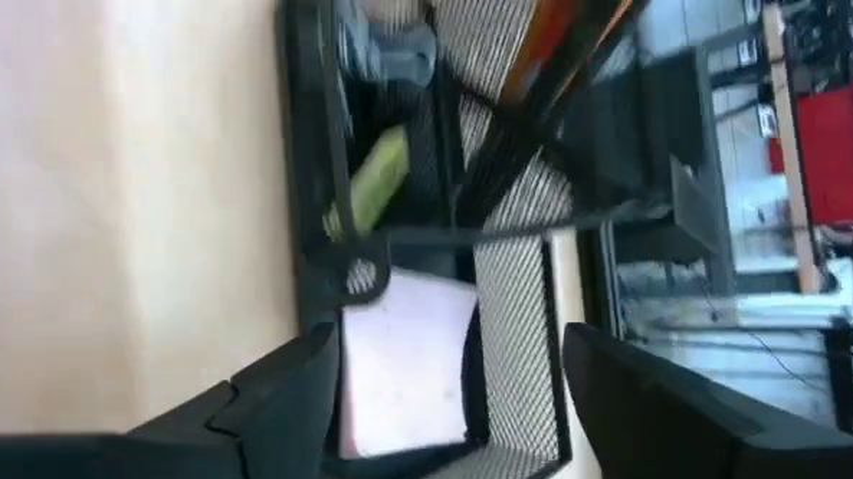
how much do we translate the arm in the plane at right angles to the fingers to target the yellow-green stick at pixel (371, 181)
A: 0.9 inches to the left, 0.9 inches up
B: 0.9 inches to the left, 0.9 inches down
C: 0.9 inches to the right, 0.9 inches up
D: 0.9 inches to the right, 0.9 inches down
A
What two moves in the plane at right angles to the fingers would put the TCP in line with the orange pen at pixel (541, 38)?
A: 1.5 inches to the left, 2.8 inches down
B: 1.5 inches to the right, 2.8 inches down
C: 1.5 inches to the right, 2.8 inches up
D: 1.5 inches to the left, 2.8 inches up
C
what depth is the orange pen at pixel (541, 38) at
A: 3.0 inches
B: 6.5 inches
B
From the tips of the fingers, how far forward along the approach axis is the yellow-green stick at pixel (371, 181)?
A: 3.1 inches
B: 14.6 inches
C: 6.7 inches
D: 31.7 inches
A
